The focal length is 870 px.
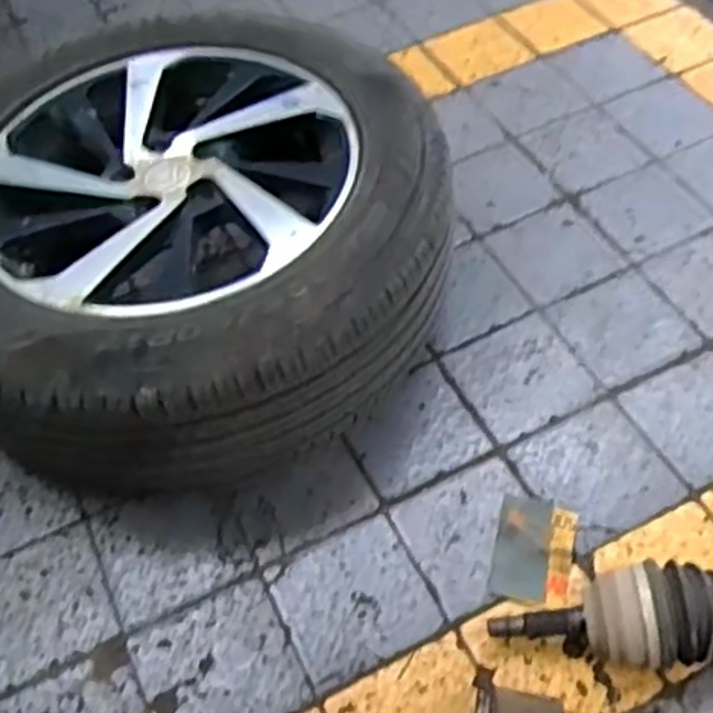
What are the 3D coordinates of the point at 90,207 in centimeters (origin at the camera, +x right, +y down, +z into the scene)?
(-31.2, -17.5, 101.9)

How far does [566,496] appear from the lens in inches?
38.04

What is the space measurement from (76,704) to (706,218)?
3.232 ft

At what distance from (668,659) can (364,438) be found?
0.404 metres

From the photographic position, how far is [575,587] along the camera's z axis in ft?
2.988

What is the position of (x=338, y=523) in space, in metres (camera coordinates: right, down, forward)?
(-0.020, 0.187, 0.977)

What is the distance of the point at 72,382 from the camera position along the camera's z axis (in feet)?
2.818

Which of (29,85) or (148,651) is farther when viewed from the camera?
(29,85)

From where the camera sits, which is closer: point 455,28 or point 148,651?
point 148,651

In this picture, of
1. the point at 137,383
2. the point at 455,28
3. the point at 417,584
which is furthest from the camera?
the point at 455,28

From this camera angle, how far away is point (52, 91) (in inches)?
43.34

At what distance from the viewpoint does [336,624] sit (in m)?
0.910

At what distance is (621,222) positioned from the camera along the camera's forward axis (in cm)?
119.8

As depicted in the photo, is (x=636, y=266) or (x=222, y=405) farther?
(x=636, y=266)

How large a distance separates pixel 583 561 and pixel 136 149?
710mm

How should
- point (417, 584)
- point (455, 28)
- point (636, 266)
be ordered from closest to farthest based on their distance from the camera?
1. point (417, 584)
2. point (636, 266)
3. point (455, 28)

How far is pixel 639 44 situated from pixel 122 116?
86.4cm

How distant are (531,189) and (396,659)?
2.282ft

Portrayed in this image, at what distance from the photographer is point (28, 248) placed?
976mm

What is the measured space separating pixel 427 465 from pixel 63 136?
2.002ft

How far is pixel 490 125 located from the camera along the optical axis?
1337mm

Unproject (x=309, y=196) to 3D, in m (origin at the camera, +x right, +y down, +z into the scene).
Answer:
(-0.060, -0.205, 1.109)

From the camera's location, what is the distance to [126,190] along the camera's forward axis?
1.028 metres
